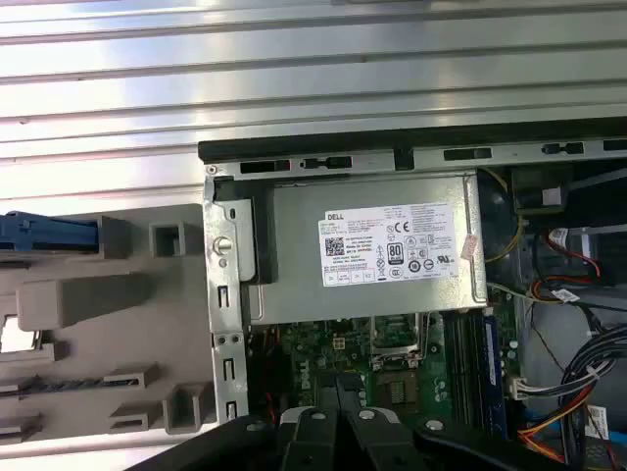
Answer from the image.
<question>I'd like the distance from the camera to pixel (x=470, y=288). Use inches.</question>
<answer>approx. 8.7 inches</answer>
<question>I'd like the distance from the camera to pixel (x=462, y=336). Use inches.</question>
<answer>approx. 14.0 inches</answer>
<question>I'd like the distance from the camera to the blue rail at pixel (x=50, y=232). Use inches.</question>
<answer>approx. 10.6 inches</answer>
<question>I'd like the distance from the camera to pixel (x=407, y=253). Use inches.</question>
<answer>approx. 8.7 inches</answer>
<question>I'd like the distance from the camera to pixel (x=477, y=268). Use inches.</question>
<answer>approx. 8.7 inches</answer>
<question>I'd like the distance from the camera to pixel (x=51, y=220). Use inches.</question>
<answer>approx. 10.7 inches</answer>
